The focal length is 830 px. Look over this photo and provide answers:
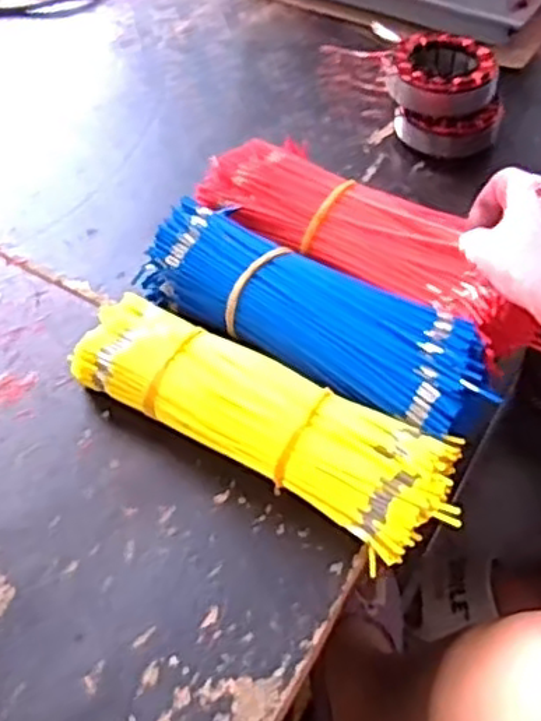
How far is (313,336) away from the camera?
20.64 inches

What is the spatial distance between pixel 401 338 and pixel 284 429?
0.315ft

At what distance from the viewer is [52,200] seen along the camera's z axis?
2.233 ft

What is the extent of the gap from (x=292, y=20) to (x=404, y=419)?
529 millimetres

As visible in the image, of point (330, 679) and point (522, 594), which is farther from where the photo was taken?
point (522, 594)

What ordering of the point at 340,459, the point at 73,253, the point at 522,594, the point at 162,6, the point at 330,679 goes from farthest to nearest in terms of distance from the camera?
the point at 522,594
the point at 162,6
the point at 330,679
the point at 73,253
the point at 340,459

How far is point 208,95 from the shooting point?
760mm

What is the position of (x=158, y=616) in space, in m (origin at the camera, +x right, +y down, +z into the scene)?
(-0.060, 0.136, 0.465)

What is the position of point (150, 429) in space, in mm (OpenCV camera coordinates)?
(-75, 41, 528)

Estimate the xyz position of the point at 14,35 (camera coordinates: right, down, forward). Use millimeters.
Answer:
(-264, -338, 835)

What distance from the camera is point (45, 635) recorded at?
0.461 meters

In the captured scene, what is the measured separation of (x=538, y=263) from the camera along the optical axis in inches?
16.67

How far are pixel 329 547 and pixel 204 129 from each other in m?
0.408

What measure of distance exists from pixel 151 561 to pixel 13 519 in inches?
3.51

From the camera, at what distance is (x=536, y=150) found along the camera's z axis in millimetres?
695

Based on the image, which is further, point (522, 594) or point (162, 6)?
point (522, 594)

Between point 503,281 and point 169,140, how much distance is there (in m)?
0.388

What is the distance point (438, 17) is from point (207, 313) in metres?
0.461

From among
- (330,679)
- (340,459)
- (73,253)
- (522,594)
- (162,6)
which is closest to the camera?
(340,459)

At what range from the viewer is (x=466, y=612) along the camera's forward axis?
97.5 cm

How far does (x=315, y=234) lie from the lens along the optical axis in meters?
0.592

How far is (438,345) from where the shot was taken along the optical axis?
51.2 cm

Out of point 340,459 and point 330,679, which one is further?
point 330,679
